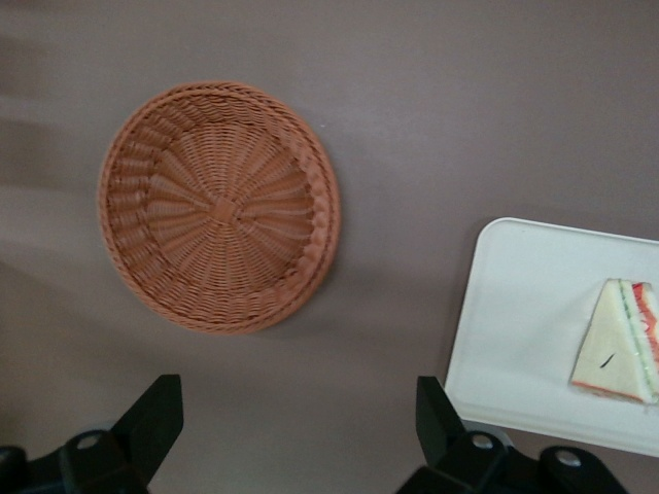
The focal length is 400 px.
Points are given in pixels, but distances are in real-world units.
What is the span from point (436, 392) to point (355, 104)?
1.369ft

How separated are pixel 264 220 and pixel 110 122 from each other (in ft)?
0.79

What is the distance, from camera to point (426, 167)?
0.48m

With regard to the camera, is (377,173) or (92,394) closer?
(377,173)

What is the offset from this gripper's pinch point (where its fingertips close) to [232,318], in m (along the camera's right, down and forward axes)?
(-0.112, 0.029, 0.330)

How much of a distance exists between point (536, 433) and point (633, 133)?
388mm

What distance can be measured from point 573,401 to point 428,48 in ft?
1.55

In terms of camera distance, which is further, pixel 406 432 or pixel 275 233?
pixel 406 432

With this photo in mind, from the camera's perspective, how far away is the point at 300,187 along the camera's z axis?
19.16 inches

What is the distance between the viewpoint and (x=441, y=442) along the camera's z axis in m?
0.12

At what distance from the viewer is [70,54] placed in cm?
50.7

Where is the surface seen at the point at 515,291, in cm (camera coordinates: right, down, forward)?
(22.7, 4.9, 49.4)

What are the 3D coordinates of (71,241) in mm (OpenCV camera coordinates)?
(-360, -15, 548)

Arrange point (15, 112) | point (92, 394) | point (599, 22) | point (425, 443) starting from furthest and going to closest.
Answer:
point (92, 394), point (15, 112), point (599, 22), point (425, 443)

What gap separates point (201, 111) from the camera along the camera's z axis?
1.538ft

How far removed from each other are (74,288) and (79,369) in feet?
0.40

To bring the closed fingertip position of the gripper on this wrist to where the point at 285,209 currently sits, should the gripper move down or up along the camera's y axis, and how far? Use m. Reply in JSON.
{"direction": "up", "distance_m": 0.106}

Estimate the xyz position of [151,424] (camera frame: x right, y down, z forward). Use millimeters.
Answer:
(-56, 53, 123)

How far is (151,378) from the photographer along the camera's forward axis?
569 mm

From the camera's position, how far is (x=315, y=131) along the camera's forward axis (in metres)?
0.49

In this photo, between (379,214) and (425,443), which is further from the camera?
(379,214)

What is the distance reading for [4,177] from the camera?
21.37 inches

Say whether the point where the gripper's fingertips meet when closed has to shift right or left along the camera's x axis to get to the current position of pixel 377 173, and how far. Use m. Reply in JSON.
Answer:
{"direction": "right", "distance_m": 0.067}

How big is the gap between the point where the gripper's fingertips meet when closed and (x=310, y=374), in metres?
0.40

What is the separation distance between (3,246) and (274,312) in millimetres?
411

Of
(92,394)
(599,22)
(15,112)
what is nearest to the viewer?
(599,22)

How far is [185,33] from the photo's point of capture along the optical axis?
488mm
